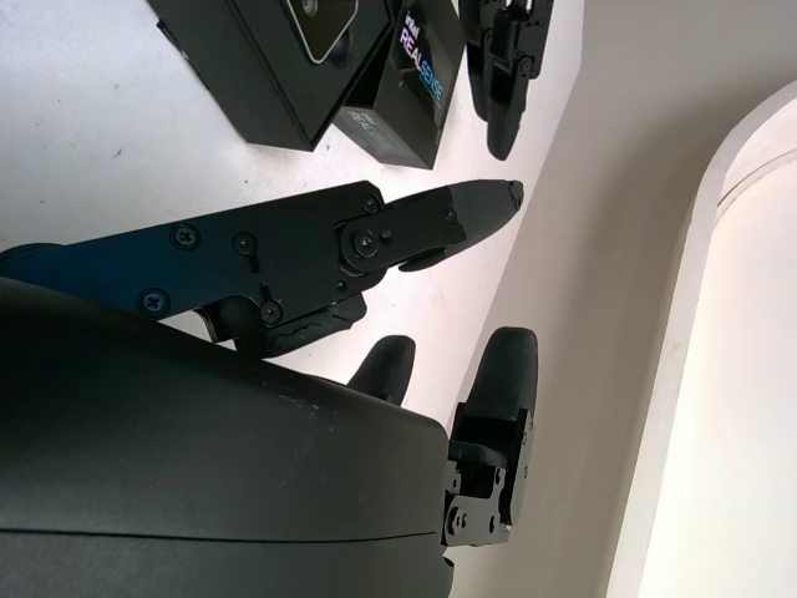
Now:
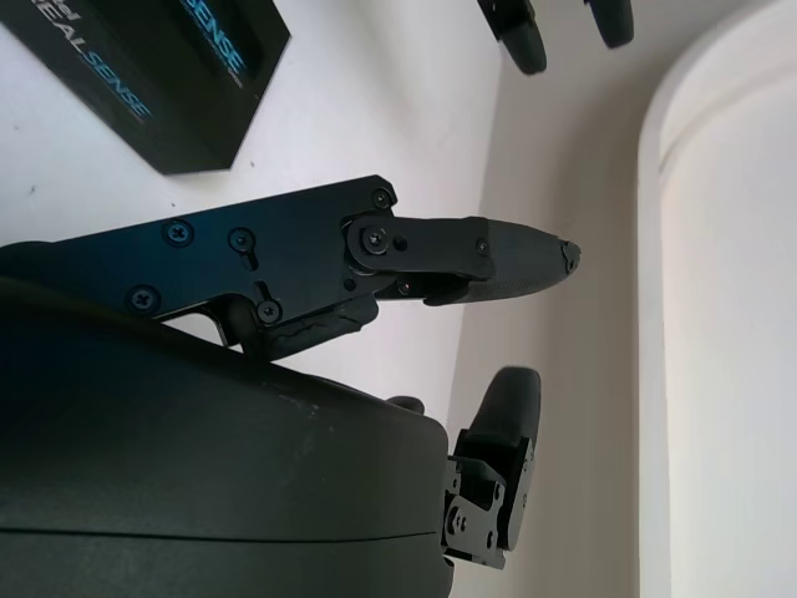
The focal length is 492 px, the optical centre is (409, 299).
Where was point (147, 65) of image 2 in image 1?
[260, 44]
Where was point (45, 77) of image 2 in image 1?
[151, 35]
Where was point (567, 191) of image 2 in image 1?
[616, 209]
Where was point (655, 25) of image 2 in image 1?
[749, 54]
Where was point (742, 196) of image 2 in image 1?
[795, 253]
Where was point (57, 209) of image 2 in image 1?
[138, 174]
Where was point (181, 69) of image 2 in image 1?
[290, 50]
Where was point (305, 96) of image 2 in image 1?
hidden
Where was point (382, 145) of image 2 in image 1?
[450, 135]
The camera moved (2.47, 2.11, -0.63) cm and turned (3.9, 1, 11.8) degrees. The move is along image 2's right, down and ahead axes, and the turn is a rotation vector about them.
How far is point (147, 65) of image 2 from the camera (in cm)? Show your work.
Match in image 1: (260, 44)
Lens distortion: small
Corrected for the turn = (260, 44) rotated by (-3.9, -1, -11.8) degrees = (211, 119)
Parallax in x = 211 − 147 = 64 px
Pixels from centre = 211 − 409 = -198 px
Depth = (focal length × move right − pixels from centre × move ahead) ÷ parallax = (492 × 2.47 − (-198) × (-0.63)) ÷ 64 = (1215.24 − 124.74) ÷ 64 = 1090.5 ÷ 64 = 17.0 cm
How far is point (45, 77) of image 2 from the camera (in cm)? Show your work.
Match in image 1: (151, 35)
Lens distortion: small
Corrected for the turn = (151, 35) rotated by (-3.9, -1, -11.8) degrees = (103, 131)
Parallax in x = 103 − 45 = 58 px
Pixels from centre = 103 − 409 = -306 px
Depth = (focal length × move right − pixels from centre × move ahead) ÷ parallax = (492 × 2.47 − (-306) × (-0.63)) ÷ 58 = (1215.24 − 192.78) ÷ 58 = 1022.46 ÷ 58 = 17.6 cm
